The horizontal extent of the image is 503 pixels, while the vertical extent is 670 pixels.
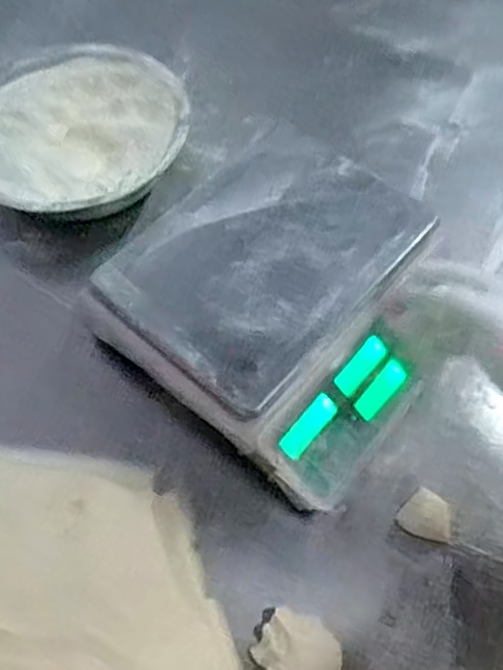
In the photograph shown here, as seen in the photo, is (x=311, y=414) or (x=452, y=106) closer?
(x=311, y=414)

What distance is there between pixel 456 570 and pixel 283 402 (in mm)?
233

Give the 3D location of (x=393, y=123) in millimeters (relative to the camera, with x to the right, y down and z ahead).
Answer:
(199, -295, 881)

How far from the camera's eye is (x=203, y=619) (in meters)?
0.592

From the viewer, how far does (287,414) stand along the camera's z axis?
58.2cm

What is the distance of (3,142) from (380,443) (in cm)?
60.1

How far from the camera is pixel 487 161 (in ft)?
2.819

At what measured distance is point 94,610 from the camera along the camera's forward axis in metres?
0.561

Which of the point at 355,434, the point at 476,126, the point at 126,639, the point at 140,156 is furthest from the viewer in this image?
the point at 476,126

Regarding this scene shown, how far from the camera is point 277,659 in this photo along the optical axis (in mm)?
552

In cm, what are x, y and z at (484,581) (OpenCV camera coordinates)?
(21.9, 23.1, 60.7)

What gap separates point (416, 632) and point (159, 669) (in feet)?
0.746

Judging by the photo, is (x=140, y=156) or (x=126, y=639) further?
(x=140, y=156)

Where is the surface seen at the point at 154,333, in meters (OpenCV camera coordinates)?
(-0.093, -0.002, 0.628)

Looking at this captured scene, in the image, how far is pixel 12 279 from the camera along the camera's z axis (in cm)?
79.3

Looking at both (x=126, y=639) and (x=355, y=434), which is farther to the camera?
(x=355, y=434)

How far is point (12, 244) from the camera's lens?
822 mm

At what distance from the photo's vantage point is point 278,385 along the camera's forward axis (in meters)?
0.588

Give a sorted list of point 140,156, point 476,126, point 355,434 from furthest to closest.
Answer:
point 476,126 → point 140,156 → point 355,434

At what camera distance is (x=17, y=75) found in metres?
0.888

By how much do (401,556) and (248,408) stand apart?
208 millimetres

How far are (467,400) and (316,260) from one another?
218 mm

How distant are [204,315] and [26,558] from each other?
0.265 metres
